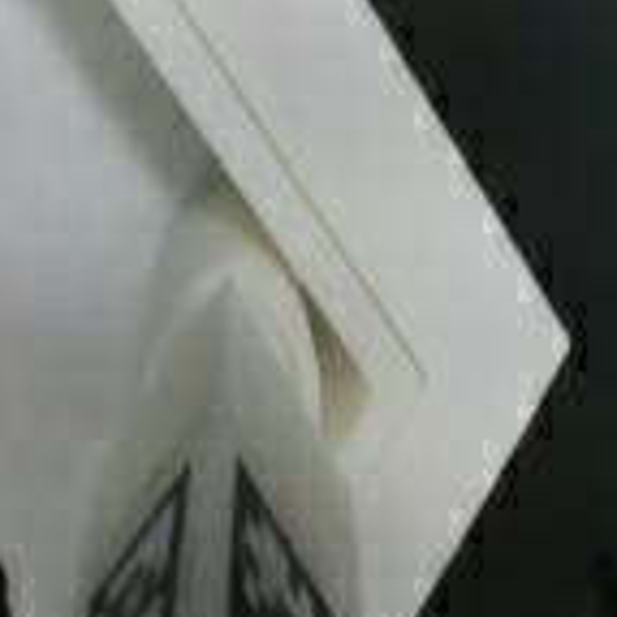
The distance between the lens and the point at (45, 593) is 159 mm.
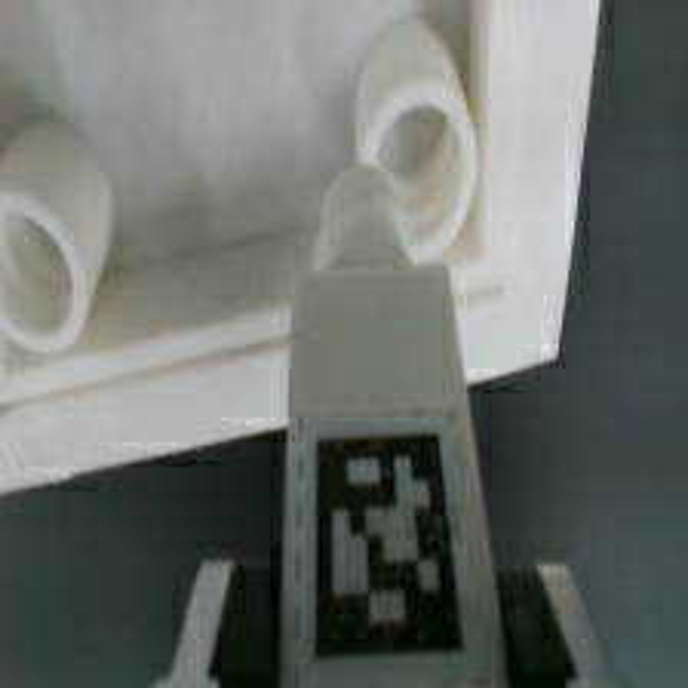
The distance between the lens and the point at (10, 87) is 151 mm.
